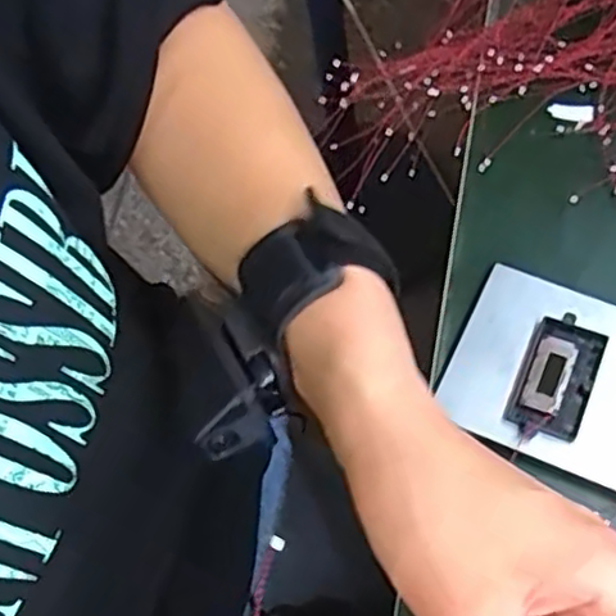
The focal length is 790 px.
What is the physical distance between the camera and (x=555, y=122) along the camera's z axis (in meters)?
0.40

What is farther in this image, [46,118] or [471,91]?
[471,91]

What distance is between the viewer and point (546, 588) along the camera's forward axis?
0.712ft

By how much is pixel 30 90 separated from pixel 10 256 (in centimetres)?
6.1

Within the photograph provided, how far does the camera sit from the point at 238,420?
0.28 metres

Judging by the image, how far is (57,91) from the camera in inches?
12.02

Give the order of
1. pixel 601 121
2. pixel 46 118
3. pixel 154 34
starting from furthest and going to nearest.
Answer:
pixel 601 121 > pixel 154 34 > pixel 46 118

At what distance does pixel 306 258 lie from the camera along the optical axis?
28.1 centimetres

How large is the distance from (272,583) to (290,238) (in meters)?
0.29

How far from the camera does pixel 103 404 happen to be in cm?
30.2

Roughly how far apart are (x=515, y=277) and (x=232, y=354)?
14.0 cm

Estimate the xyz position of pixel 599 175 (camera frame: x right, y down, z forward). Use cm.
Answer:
(14.1, -6.3, 38.1)

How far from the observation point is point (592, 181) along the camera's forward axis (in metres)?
0.38

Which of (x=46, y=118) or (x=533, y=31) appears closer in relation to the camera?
(x=46, y=118)

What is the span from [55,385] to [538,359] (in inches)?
7.63

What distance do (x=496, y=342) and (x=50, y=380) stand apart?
185 millimetres

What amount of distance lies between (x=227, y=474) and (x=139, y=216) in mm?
155

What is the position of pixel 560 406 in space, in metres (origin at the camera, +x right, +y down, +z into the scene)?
(0.107, 0.042, 0.324)

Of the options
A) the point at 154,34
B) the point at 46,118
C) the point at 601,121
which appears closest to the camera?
the point at 46,118

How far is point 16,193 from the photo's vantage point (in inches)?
10.91

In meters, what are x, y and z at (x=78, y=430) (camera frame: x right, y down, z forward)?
(-0.083, 0.046, 0.291)

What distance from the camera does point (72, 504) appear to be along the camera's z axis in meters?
0.29
